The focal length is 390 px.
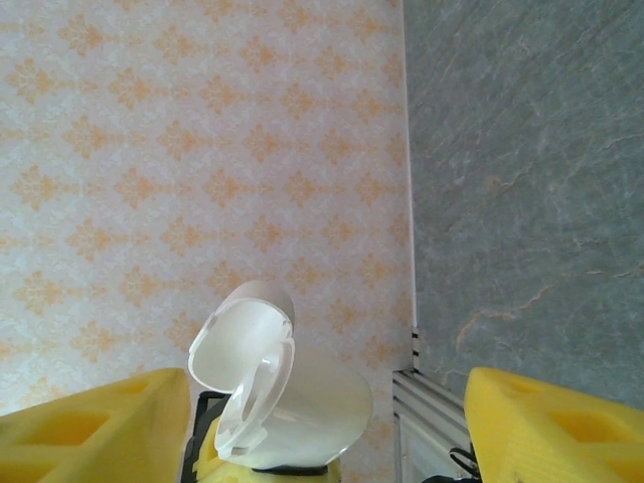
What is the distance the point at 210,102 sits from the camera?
600 millimetres

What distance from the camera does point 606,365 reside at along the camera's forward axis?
32.7cm

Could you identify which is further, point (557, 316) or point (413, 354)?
point (413, 354)

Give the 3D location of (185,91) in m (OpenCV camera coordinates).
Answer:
(-0.211, -0.221, 0.589)

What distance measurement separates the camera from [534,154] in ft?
1.270

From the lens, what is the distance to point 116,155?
1.832 feet

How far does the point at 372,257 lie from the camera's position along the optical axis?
0.684 metres

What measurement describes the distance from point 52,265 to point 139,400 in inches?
22.48

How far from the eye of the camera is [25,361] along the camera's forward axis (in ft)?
1.712

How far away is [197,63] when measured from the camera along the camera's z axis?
0.595 m

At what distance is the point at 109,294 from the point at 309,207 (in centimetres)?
32.3

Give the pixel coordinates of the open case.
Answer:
[293,403]

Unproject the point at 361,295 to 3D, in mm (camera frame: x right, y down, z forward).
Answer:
(61, 98, 677)

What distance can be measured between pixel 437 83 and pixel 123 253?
0.500 metres

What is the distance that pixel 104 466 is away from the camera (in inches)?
2.35

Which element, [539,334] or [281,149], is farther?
[281,149]

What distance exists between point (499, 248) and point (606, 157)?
5.72 inches

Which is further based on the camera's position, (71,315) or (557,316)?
(71,315)
